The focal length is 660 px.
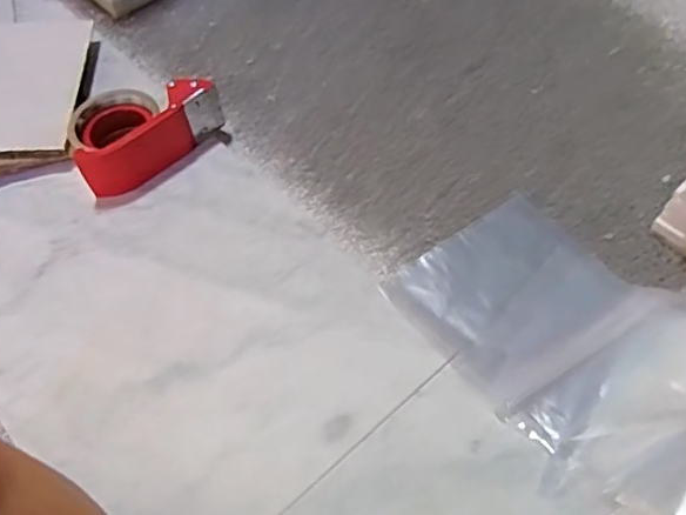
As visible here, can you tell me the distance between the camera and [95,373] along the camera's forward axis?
0.534 metres

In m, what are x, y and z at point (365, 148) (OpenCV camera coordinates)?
(0.023, -0.110, 0.672)

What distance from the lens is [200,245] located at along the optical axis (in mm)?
597

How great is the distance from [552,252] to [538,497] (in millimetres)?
218

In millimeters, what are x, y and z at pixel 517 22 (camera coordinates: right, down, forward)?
(202, -271, 771)

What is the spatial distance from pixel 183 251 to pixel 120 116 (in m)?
0.168

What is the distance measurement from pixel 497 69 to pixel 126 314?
0.469 meters

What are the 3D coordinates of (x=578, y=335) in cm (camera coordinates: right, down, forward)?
(18.6, 6.2, 52.7)

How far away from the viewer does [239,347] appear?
0.537 metres

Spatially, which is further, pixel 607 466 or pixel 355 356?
pixel 355 356

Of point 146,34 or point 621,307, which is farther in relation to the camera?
point 146,34

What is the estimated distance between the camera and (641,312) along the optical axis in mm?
538

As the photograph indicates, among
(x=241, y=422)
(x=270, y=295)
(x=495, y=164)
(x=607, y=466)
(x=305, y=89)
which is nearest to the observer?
(x=607, y=466)

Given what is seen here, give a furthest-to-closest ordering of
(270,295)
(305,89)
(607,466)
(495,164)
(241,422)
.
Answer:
(305,89), (495,164), (270,295), (241,422), (607,466)

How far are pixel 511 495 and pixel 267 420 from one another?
185 millimetres

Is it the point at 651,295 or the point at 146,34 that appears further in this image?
the point at 146,34

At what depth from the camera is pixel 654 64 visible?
2.358 feet

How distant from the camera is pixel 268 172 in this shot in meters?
0.657

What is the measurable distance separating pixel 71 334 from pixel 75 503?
23.9 cm

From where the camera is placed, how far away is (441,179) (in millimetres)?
644

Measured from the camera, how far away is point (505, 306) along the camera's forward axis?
0.554 metres

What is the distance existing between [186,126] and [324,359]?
276 mm

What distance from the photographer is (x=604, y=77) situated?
0.713m
